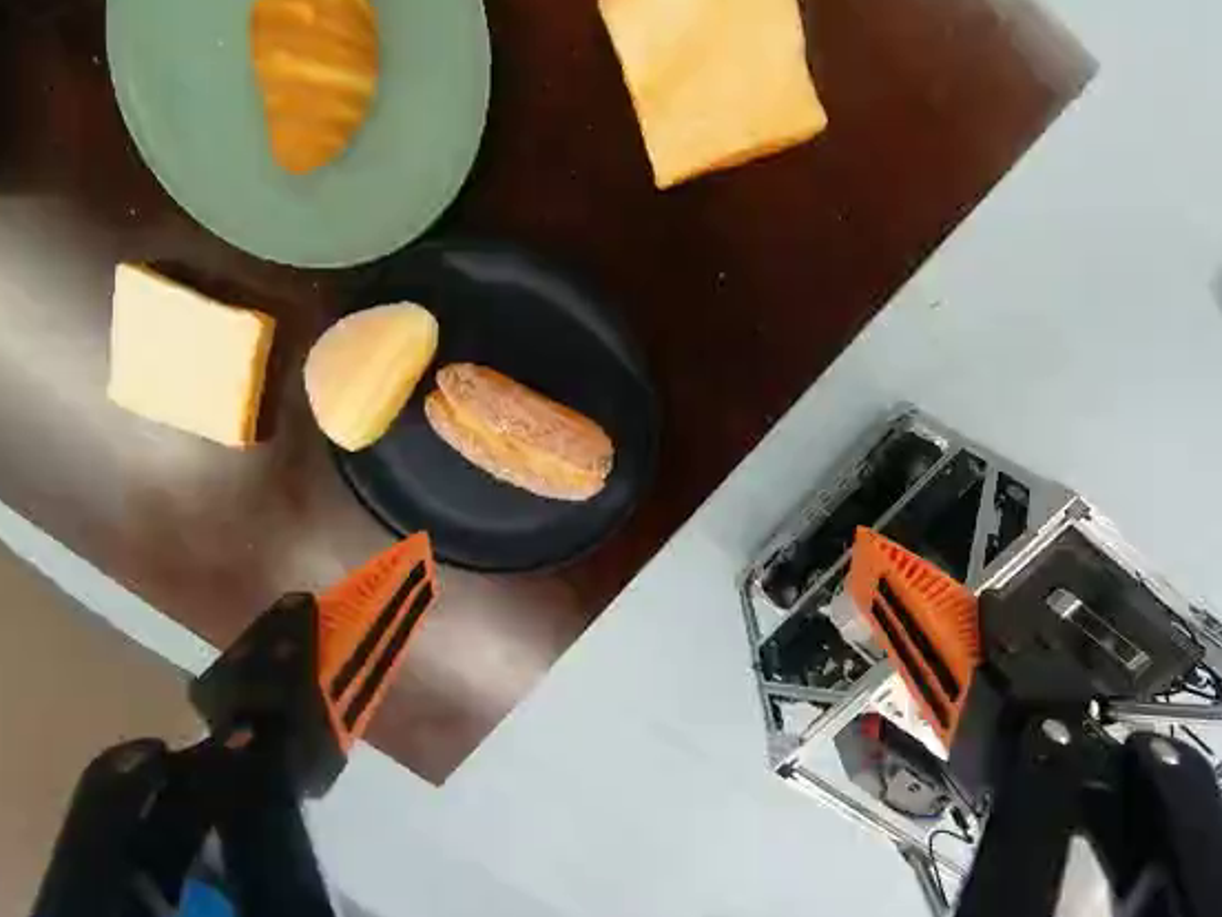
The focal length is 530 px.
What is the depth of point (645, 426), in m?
0.401
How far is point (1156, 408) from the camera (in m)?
1.121
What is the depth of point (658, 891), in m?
1.646
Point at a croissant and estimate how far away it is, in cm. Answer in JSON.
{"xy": [313, 54], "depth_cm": 32.6}
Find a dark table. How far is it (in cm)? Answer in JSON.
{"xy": [667, 311], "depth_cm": 38.3}
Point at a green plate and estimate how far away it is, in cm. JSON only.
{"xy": [167, 7], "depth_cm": 33.3}
